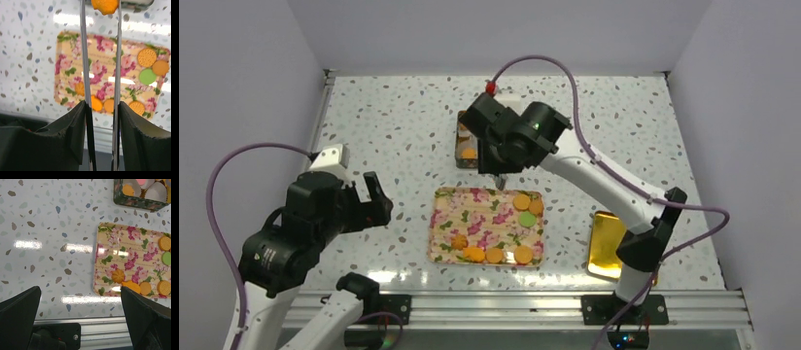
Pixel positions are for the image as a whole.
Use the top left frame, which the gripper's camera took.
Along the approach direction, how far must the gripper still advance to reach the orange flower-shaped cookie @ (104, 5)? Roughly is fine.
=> 0.08 metres
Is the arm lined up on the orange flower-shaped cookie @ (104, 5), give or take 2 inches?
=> No
